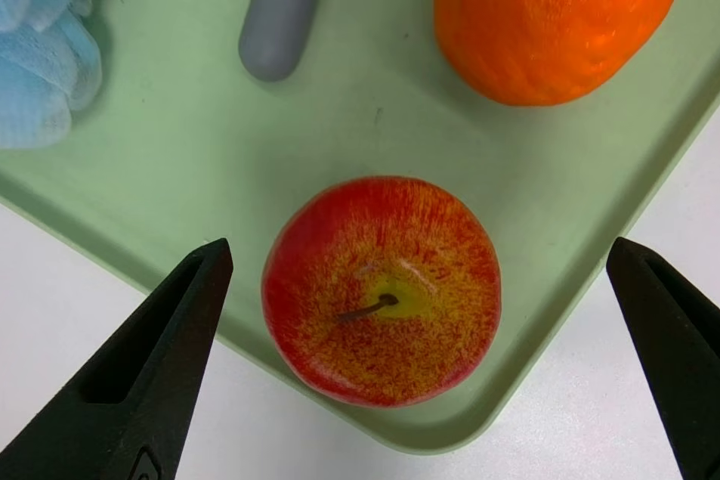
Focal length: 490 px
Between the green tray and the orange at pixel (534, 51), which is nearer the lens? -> the orange
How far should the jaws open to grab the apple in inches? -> about 2.8 inches
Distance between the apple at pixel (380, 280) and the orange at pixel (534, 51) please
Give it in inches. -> about 3.1 inches
